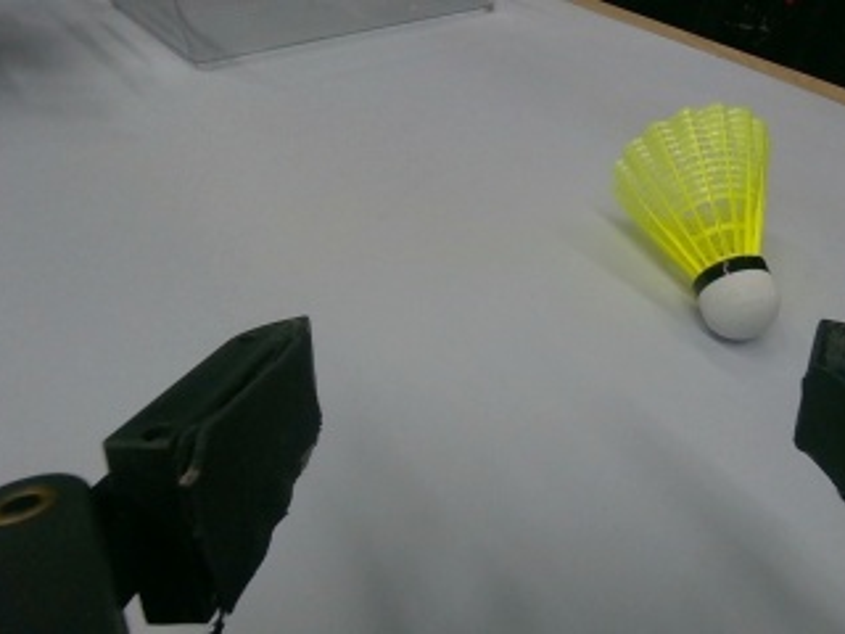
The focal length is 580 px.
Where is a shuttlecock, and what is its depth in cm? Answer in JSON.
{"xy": [690, 167], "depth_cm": 21.5}
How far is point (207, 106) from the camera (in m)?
0.315
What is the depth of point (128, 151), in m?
0.278
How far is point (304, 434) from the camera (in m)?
0.085
